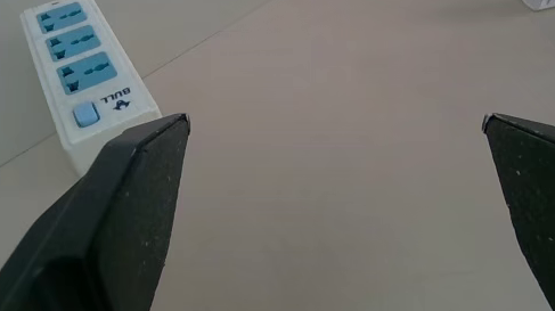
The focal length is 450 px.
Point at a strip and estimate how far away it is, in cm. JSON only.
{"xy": [88, 78], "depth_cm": 26.9}
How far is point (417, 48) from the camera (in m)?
0.340
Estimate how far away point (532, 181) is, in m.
0.084
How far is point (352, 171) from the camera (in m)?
0.260
